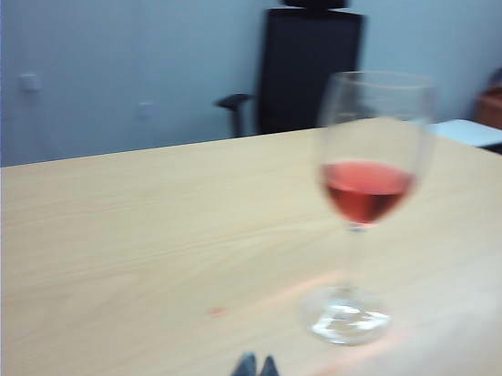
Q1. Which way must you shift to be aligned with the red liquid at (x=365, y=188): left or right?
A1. Right

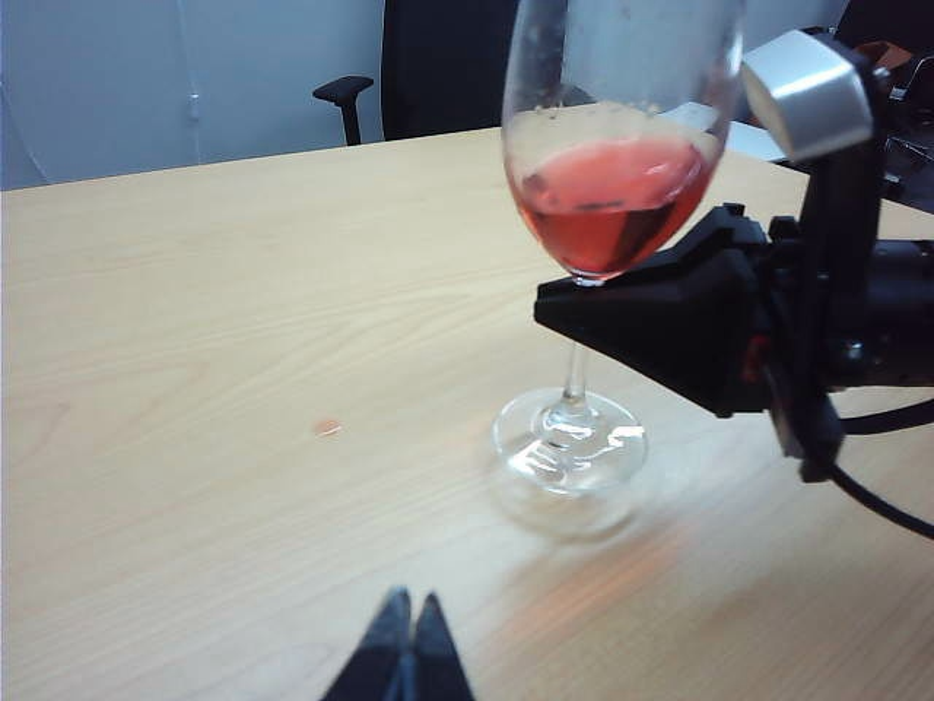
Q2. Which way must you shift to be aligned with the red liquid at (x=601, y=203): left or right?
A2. Right

